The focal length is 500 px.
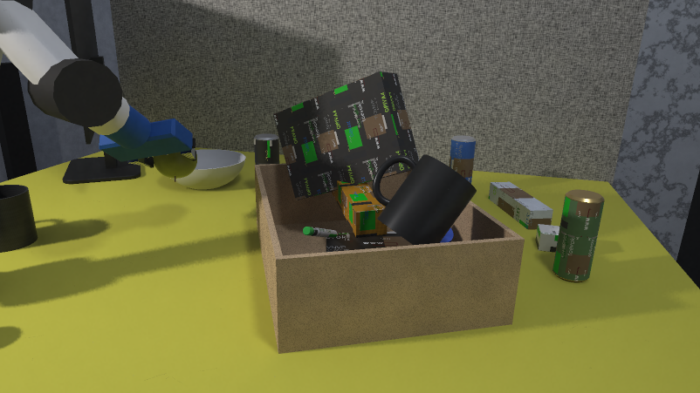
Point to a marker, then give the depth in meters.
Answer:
[319, 232], 0.633 meters

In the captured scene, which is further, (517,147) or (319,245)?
(517,147)

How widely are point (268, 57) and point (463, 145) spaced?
0.633 meters

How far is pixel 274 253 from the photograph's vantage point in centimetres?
55.1

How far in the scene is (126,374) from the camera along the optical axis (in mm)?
535

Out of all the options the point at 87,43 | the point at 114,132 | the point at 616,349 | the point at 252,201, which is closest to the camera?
the point at 616,349

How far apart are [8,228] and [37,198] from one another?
28.6 cm

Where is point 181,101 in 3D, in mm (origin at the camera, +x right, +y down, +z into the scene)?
(-505, -286, 1503)

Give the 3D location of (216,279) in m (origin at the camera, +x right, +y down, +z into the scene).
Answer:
(-0.197, 0.123, 0.740)

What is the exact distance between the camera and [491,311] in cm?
62.7

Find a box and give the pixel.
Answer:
(360, 208)

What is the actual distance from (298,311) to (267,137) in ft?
1.890

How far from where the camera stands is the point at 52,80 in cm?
59.8

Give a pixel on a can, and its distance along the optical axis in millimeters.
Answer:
(578, 235), 728 millimeters

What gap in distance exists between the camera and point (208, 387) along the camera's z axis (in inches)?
20.39

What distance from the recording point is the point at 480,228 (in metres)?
0.694

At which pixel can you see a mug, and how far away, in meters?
(423, 199), 0.602 meters

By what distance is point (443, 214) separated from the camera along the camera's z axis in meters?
0.605

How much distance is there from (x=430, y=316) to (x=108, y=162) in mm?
982

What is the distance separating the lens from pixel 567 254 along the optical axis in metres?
0.743
